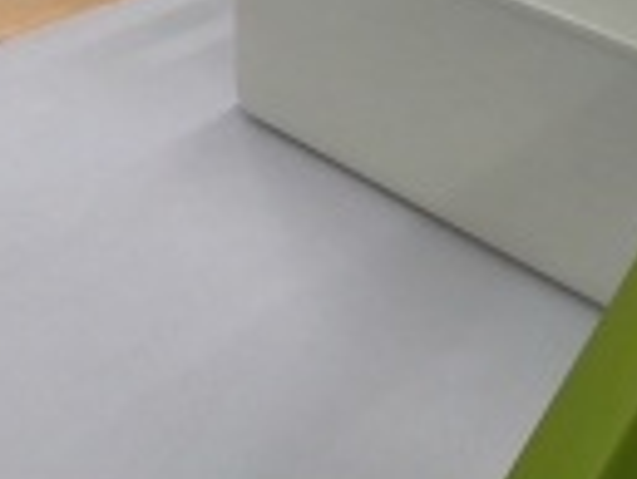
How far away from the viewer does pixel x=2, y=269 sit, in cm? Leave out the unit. 36.0
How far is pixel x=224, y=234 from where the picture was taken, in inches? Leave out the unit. 15.3
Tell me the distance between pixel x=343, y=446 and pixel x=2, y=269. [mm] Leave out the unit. 135
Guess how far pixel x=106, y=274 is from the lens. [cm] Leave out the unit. 36.3
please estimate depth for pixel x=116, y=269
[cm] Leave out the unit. 36.6
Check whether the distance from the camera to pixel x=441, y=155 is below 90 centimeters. yes
